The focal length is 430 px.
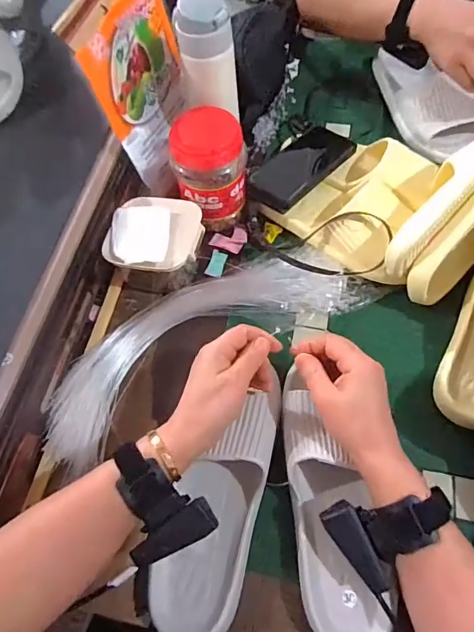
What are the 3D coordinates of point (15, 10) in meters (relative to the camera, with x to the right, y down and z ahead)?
(-0.298, -0.411, 0.577)

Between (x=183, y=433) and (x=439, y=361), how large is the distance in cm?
30.6

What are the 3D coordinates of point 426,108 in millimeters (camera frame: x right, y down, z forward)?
(281, -309, 637)

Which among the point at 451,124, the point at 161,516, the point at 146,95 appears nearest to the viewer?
the point at 161,516

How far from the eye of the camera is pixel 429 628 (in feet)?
1.069

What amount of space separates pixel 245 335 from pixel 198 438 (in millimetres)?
101

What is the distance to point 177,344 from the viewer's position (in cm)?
52.4

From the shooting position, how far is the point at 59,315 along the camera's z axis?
46.0cm

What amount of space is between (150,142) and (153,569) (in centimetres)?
49.1

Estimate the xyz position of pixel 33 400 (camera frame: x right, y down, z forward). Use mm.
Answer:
(-204, 85, 430)

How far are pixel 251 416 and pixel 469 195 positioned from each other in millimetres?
341

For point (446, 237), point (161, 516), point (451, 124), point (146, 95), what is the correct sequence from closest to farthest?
point (161, 516)
point (446, 237)
point (146, 95)
point (451, 124)

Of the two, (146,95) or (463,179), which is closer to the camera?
(463,179)

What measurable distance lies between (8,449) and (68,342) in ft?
0.427

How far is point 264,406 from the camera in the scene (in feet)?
1.416

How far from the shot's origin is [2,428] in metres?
0.397

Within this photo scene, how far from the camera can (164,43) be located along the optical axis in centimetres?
54.6

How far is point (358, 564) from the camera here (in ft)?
1.175

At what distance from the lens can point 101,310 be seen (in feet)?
1.805

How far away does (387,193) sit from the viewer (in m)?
0.543

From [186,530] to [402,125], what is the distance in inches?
24.81

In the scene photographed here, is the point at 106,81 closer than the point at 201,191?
Yes

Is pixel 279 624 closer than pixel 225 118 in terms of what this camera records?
Yes
